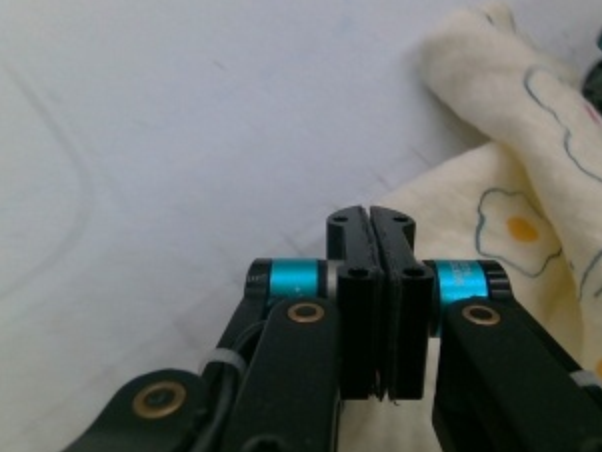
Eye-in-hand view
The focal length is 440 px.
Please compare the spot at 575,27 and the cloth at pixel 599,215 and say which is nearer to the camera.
The cloth at pixel 599,215.
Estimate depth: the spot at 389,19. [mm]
190 mm.
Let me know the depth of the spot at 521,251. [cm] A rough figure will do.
12 cm.
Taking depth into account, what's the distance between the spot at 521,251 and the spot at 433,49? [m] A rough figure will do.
0.09 m.
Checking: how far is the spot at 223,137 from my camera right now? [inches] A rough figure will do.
6 in.
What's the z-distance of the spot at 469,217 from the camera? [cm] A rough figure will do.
12 cm.
